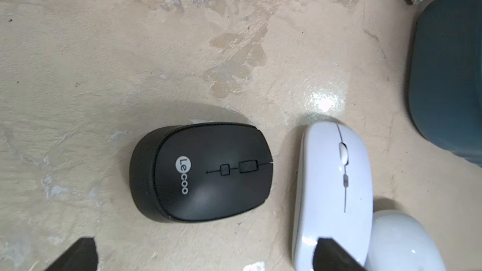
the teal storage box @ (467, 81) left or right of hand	right
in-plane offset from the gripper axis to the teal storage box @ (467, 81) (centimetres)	right: 18.0, up: 2.4
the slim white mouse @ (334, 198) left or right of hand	right
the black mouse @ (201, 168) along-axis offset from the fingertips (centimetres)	5.6
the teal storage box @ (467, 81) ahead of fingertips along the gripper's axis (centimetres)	10.1
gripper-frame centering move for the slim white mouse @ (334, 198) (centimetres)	right: 8.6, down: 4.3
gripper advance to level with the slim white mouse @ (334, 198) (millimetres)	65
